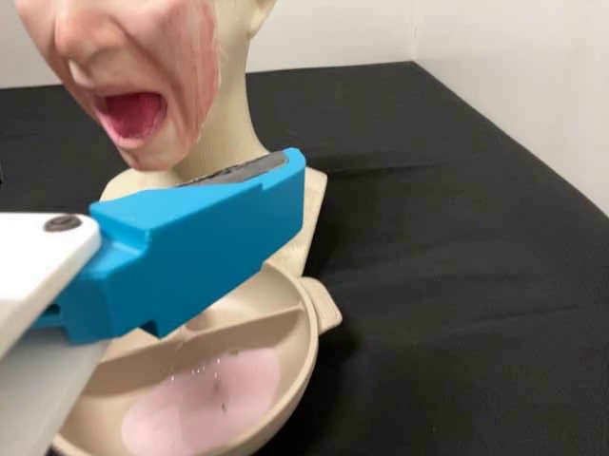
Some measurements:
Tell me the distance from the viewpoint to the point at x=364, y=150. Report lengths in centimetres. 58.9
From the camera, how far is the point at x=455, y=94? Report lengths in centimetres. 75.2
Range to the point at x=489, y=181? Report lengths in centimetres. 49.5
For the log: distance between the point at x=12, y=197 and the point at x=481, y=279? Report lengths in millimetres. 577
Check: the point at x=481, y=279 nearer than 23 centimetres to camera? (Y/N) N
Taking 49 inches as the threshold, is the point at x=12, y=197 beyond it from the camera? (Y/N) N
